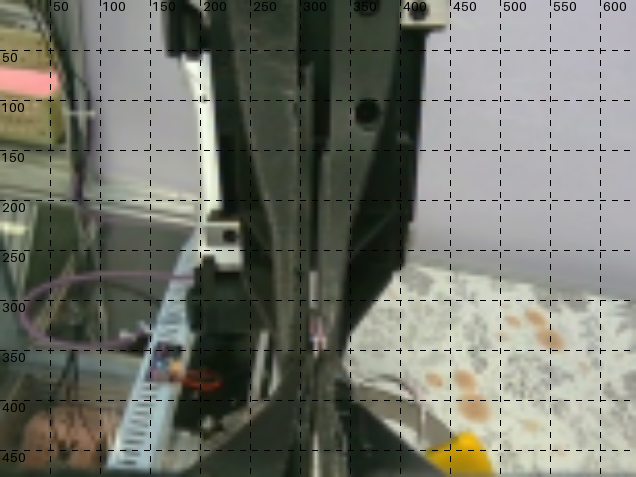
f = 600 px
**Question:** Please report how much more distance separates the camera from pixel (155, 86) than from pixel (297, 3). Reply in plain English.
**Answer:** It's 60.6cm deeper.

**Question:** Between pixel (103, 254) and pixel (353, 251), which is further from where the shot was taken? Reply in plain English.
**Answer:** Pixel (103, 254) is further away.

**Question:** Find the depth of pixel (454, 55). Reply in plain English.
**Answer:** 74.4cm from the camera.

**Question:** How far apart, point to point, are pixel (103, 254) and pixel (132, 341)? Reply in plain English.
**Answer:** My estimate is 26.2cm.

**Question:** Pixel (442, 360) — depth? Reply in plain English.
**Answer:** 71.4cm or so.

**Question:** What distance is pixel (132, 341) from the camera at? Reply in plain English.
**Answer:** Around 64.6cm.

